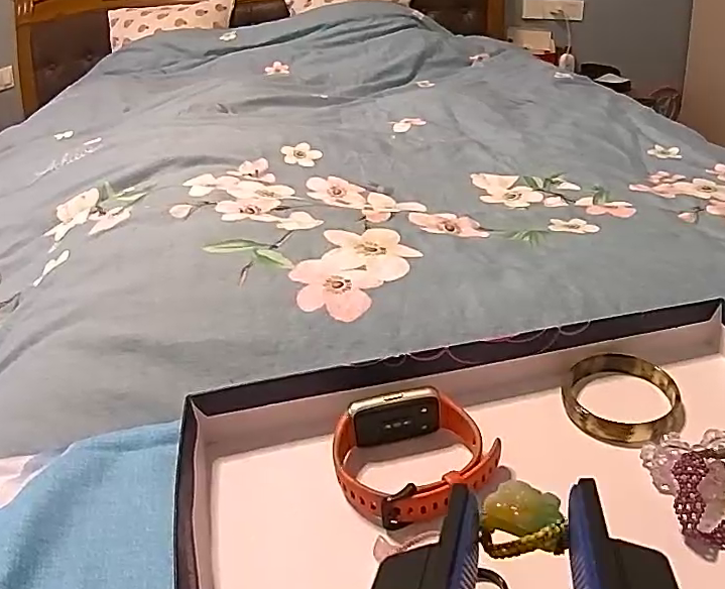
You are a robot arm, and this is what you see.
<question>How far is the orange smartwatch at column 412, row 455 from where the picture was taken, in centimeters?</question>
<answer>Approximately 27.7 centimeters.</answer>
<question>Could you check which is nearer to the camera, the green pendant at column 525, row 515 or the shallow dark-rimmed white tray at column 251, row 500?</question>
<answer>The green pendant is nearer.</answer>
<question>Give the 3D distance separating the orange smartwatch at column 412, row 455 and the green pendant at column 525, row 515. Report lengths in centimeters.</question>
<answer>Straight line: 16.5 centimeters.</answer>
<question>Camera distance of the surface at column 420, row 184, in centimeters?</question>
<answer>84.8 centimeters or so.</answer>
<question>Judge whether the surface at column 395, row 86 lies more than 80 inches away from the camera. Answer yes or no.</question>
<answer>No</answer>
